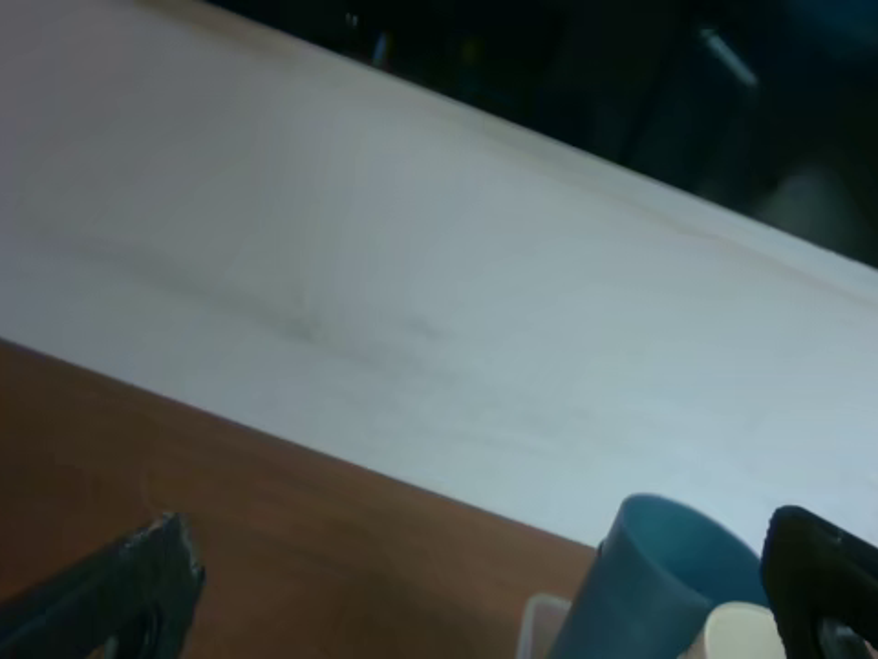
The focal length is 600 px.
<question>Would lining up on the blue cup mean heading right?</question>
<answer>yes</answer>
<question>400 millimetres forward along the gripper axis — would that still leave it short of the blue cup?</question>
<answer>no</answer>
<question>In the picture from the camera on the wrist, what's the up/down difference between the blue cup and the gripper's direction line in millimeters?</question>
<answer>199 down</answer>
